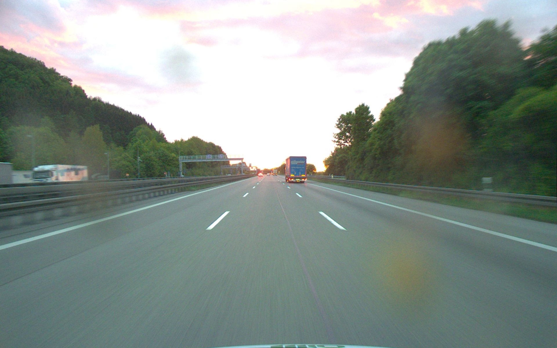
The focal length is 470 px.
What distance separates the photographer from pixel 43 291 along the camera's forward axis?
645 centimetres

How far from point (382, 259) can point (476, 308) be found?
3.13 m

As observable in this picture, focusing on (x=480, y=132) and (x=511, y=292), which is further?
(x=480, y=132)

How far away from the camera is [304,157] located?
71.7 m

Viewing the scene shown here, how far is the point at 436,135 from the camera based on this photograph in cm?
3531

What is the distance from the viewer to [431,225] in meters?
14.3

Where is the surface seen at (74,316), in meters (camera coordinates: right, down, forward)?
(-2.32, 1.54, 5.22)

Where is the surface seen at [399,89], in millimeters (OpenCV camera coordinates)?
(10051, -6780, 40585)

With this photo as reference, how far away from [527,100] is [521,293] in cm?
2149

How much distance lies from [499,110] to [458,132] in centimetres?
356

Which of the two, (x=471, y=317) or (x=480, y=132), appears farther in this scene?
(x=480, y=132)

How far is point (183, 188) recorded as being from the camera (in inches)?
1684

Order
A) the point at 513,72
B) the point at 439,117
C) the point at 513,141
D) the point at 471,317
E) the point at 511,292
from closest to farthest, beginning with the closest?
the point at 471,317 → the point at 511,292 → the point at 513,141 → the point at 513,72 → the point at 439,117

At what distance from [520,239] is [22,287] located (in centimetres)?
1040

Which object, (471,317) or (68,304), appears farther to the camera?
(68,304)

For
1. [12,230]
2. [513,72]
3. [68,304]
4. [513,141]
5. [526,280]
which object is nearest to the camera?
[68,304]

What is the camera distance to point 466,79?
104 ft

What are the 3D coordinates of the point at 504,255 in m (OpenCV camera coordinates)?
(4.25, 1.55, 8.99)

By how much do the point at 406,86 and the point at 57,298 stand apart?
3529 cm

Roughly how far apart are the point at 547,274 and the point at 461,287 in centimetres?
184

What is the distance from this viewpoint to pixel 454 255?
8973 millimetres

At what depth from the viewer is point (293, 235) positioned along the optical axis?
476 inches

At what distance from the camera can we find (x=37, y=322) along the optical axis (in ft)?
16.7
